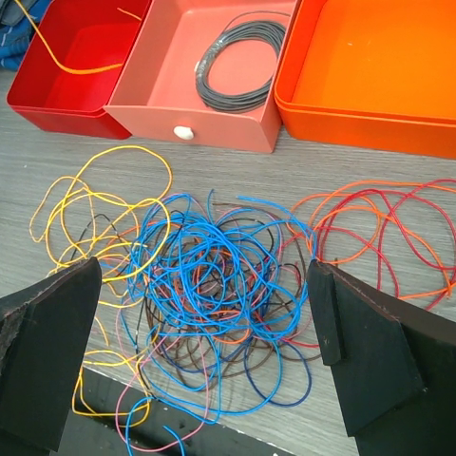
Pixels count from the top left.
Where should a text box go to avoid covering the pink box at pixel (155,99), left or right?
Right.

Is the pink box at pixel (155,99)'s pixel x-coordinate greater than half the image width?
No.

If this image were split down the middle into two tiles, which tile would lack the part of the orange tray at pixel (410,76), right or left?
Left.

